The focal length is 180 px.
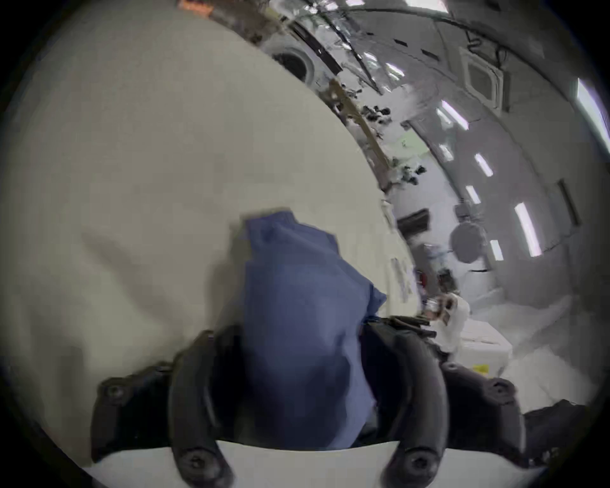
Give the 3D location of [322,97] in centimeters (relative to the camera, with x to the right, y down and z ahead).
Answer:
(14.9, -130.1, 124.9)

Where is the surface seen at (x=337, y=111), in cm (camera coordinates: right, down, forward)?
(113.9, -466.2, 518.6)

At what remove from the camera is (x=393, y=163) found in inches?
143.43

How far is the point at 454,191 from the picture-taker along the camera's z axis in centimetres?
594.4

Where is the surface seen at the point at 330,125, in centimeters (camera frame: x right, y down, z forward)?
(9.9, -46.5, 60.1)

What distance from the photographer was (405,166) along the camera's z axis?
367.0 centimetres

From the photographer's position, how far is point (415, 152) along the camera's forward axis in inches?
158.97

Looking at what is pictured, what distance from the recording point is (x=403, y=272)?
2.036 feet

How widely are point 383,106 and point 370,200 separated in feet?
22.55

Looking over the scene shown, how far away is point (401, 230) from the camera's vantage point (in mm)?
5963

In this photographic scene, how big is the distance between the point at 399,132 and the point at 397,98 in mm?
1481

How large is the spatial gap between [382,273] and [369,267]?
0.09m

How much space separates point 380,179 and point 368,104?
362.3cm

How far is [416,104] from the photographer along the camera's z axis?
14.700 feet

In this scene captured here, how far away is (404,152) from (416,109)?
9.185 feet

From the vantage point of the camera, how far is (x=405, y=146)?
4.26 meters

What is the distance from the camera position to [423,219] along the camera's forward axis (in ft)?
18.46

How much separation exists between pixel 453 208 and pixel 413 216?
3173mm
